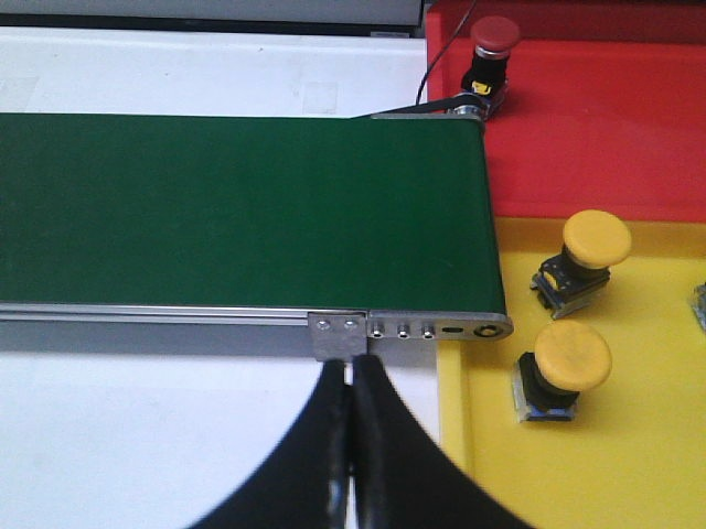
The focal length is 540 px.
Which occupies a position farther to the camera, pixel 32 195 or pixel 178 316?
pixel 32 195

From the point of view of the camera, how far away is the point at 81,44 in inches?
21.21

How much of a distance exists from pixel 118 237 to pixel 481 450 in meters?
0.252

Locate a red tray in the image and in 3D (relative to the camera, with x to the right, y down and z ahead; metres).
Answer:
[596,144], at (0.206, -0.089, 0.456)

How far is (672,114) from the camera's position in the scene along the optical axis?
0.474 metres

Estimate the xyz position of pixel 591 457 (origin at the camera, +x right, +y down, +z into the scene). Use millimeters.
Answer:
(142, 121, 322)

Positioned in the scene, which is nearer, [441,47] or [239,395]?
[239,395]

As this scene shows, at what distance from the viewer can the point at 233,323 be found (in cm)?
31.1

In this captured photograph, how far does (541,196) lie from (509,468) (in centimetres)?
20.9

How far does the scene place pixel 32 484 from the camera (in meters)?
0.319

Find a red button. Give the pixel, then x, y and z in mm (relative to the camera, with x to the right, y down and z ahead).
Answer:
(493, 38), at (109, -161, 412)

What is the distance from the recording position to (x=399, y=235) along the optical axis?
1.075 ft

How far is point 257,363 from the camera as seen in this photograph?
0.358 meters

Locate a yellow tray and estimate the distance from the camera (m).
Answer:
(651, 464), 0.320 m

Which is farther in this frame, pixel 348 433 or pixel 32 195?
pixel 32 195

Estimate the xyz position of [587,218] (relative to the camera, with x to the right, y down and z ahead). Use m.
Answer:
(0.140, -0.019, 0.322)

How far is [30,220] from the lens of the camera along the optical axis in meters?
0.335

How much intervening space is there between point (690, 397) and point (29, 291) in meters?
0.399

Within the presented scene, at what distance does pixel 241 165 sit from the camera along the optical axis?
357 millimetres

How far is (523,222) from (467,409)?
0.140 meters

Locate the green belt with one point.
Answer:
(222,211)
